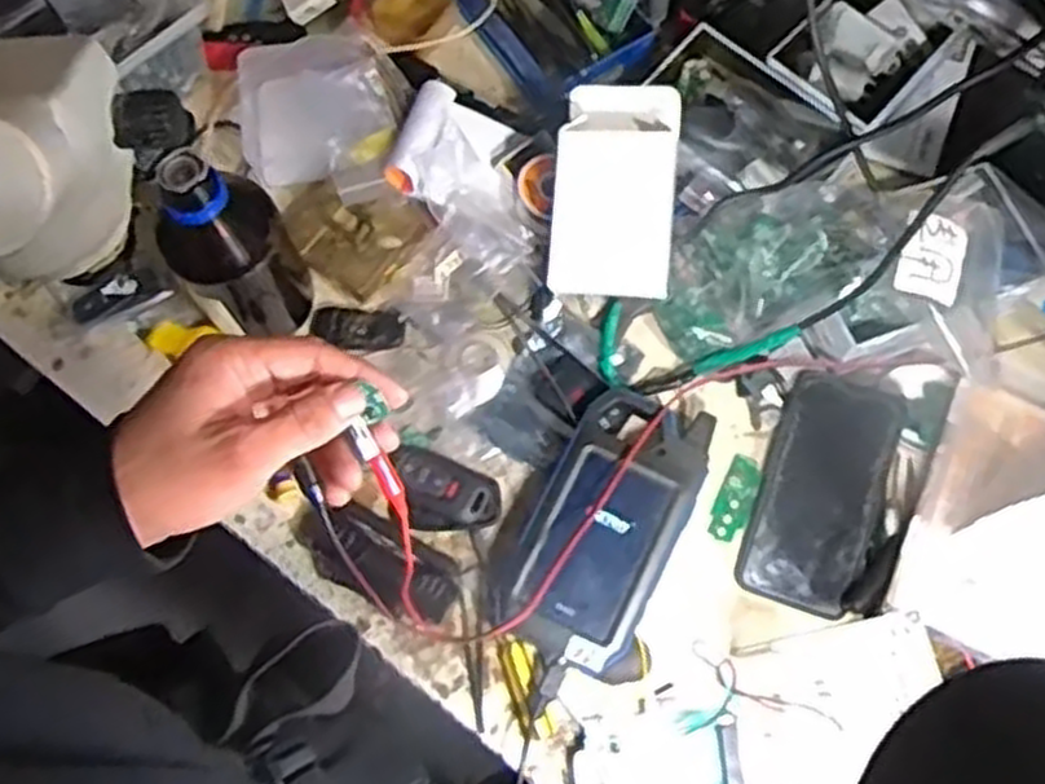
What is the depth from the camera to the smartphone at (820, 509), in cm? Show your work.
Edges: (855, 380), (788, 606)
True span across the view ~ 16.2 cm
Span in the image = sqrt((855 - 788)**2 + (606 - 380)**2) = 236 px
Focal length ~ 970 px
Distance = focal length * true span / span in the image = 970 * 16.2 / 236 = 66.6 cm
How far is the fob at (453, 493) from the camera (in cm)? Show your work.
Edges: (404, 487), (499, 487)
True span across the view ~ 6.7 cm
Span in the image = 499 - 404 = 95 px
Distance = focal length * true span / span in the image = 970 * 6.7 / 95 = 68.4 cm
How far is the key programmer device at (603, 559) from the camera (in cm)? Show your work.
Edges: (653, 399), (539, 643)
True span across the view ~ 18.2 cm
Span in the image = sqrt((653 - 539)**2 + (643 - 399)**2) = 269 px
Distance = focal length * true span / span in the image = 970 * 18.2 / 269 = 65.6 cm
